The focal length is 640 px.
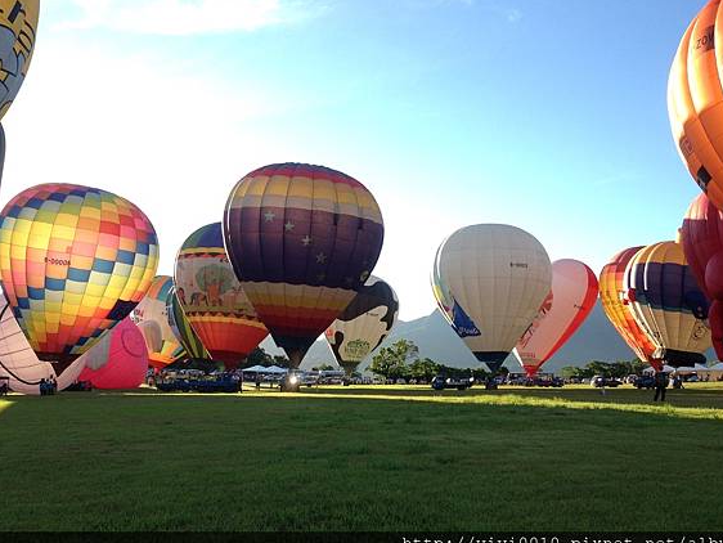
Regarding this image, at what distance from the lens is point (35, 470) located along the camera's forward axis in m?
8.36

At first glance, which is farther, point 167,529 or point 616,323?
point 616,323

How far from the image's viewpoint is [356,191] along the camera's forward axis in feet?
112

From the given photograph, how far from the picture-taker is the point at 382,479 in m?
7.69

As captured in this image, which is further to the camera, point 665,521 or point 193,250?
point 193,250

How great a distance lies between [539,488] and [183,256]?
36.9 m

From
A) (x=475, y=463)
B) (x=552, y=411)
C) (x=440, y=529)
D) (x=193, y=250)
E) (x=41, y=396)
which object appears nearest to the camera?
(x=440, y=529)

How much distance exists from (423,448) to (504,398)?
1474 cm

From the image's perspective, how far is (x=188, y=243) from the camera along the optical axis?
4167cm

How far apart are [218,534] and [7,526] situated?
188cm

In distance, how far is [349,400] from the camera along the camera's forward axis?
24.8 m

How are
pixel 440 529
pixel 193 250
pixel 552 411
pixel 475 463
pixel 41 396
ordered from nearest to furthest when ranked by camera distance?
1. pixel 440 529
2. pixel 475 463
3. pixel 552 411
4. pixel 41 396
5. pixel 193 250

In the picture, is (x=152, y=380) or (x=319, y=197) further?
(x=152, y=380)

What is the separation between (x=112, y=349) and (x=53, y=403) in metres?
13.8

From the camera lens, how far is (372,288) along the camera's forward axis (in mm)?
59763

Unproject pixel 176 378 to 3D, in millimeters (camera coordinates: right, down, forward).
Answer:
(-10961, 6376, 38199)

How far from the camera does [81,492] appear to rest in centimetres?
701

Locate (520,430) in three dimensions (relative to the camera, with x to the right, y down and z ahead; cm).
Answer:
(315, 315, 1275)

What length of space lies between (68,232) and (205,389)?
10995mm

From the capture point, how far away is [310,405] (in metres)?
21.2

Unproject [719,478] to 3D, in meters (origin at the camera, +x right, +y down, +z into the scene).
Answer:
(4.17, 2.40, 7.48)

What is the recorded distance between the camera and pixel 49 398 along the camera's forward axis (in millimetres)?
26663

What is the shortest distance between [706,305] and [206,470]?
36.2m
